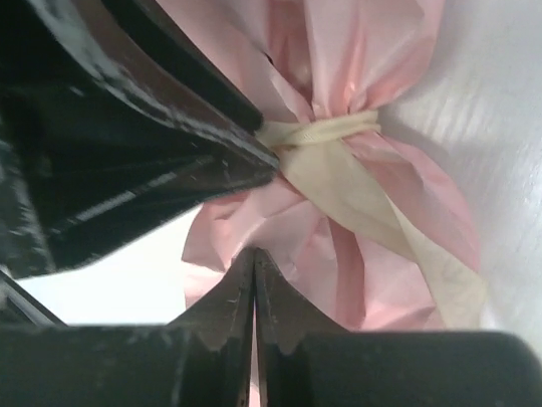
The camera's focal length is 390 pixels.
What distance is pixel [139, 126] from the camera at?
8.8 centimetres
which one is more distant pixel [396, 114] or pixel [115, 268]
pixel [115, 268]
how far is it pixel [324, 294] to pixel [407, 86]
7.9 centimetres
Measure how far pixel [445, 263] and pixel [396, 114] are from each other.
6.7 centimetres
For pixel [68, 202] and pixel [324, 294], which is farther from the camera?
pixel [324, 294]
how far away is pixel [445, 263] from the camera in this shot
13.1 centimetres
